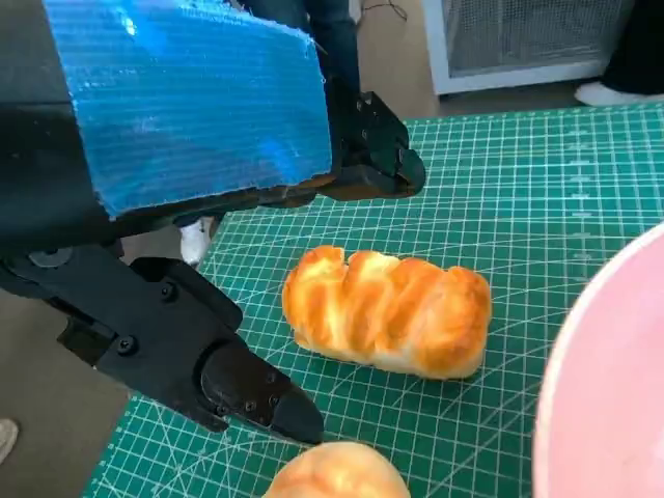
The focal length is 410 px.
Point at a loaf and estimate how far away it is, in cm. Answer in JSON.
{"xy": [389, 312], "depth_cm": 19.7}
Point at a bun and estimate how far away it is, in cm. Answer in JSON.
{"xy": [337, 478], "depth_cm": 16.3}
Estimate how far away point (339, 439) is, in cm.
21.1
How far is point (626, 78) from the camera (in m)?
1.05
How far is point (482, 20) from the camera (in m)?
1.18
